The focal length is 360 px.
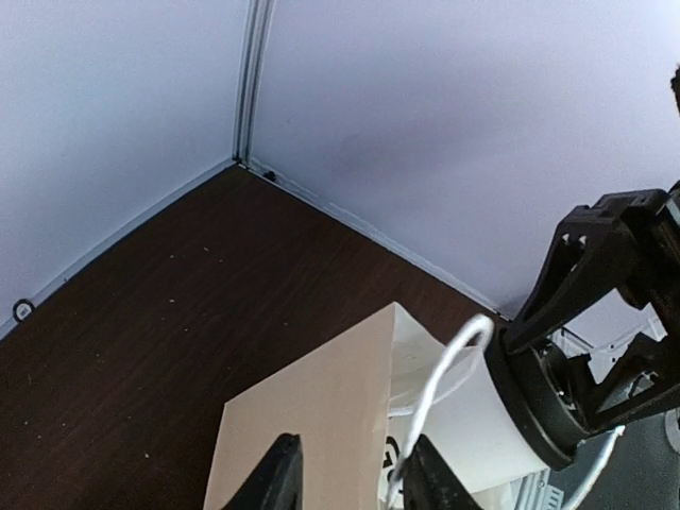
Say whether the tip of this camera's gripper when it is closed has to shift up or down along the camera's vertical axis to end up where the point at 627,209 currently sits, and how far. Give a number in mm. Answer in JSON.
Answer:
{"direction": "up", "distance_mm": 78}

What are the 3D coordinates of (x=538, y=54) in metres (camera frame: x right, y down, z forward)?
(0.269, -0.300, 0.400)

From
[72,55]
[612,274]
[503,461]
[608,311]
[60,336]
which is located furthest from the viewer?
[608,311]

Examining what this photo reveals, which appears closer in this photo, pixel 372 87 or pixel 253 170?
pixel 372 87

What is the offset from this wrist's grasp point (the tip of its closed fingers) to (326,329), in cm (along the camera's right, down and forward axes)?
(-3.4, 4.2, 42.7)

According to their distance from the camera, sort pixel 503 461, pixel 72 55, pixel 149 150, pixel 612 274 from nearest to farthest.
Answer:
pixel 612 274 → pixel 503 461 → pixel 72 55 → pixel 149 150

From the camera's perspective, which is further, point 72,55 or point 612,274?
point 72,55

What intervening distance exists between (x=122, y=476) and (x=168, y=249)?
1.167 feet

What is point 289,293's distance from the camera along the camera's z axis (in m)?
0.545

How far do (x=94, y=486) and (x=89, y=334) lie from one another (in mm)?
210

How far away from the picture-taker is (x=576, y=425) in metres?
0.130

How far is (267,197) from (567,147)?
0.544 meters

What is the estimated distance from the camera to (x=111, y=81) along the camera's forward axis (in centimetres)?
38.0

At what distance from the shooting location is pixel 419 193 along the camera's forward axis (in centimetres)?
63.9

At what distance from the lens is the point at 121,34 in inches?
13.74

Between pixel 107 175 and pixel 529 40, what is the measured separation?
2.187 ft

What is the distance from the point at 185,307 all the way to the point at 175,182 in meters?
0.286

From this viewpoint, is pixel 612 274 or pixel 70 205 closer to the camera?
pixel 612 274

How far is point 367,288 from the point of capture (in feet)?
1.936

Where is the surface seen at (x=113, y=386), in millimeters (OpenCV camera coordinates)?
(-303, 155, 373)

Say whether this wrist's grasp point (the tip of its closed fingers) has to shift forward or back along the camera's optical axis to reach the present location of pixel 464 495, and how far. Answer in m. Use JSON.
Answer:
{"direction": "back", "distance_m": 0.033}

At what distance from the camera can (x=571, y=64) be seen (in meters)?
0.384

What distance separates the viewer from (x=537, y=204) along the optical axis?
1.770 feet

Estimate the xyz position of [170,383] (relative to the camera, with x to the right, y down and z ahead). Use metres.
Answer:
(-0.229, 0.150, 0.403)

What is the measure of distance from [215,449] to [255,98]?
0.640 m

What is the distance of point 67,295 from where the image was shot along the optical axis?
0.427 metres

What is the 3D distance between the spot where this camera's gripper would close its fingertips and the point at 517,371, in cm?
9.3
